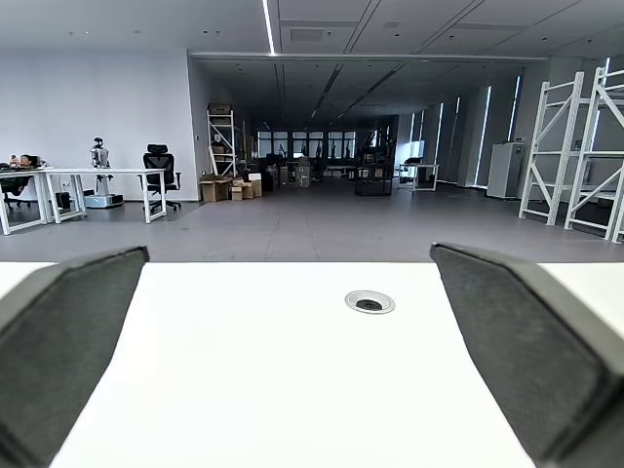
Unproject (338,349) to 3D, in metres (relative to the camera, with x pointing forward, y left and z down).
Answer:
(0.302, -0.029, 0.104)

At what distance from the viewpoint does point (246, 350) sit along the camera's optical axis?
299mm

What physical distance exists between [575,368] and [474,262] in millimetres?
30

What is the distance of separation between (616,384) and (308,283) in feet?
1.36

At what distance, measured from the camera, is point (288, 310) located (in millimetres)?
378

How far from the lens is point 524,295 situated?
61 millimetres

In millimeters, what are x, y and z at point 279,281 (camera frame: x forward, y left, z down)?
(457, 49, 52)

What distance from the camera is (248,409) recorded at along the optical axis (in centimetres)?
22.8

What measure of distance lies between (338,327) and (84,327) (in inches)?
11.74

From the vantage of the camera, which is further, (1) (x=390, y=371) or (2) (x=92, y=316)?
(1) (x=390, y=371)

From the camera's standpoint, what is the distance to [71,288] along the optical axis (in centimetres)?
6.4

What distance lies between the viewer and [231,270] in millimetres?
495

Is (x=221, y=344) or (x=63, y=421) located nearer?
(x=63, y=421)

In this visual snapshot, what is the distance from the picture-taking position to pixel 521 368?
61 millimetres

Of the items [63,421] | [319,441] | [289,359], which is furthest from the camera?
[289,359]

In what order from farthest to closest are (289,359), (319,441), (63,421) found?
(289,359) > (319,441) > (63,421)

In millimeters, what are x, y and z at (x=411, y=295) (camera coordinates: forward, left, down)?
(419, -144, 69)

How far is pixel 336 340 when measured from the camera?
0.32 m

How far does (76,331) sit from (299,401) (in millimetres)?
207

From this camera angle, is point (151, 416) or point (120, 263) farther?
point (151, 416)

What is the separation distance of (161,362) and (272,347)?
10.4 cm

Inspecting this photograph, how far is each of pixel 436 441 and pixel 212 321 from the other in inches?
9.99

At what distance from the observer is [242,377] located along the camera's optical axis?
0.26m
